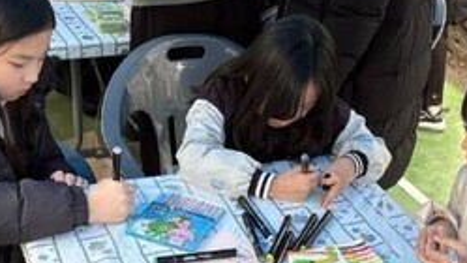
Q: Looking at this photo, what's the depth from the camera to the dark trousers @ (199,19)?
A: 8.2ft.
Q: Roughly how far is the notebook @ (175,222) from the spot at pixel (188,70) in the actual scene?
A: 2.0ft.
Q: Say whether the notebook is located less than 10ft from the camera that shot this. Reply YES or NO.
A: YES.
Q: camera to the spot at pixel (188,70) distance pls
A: 7.4ft.
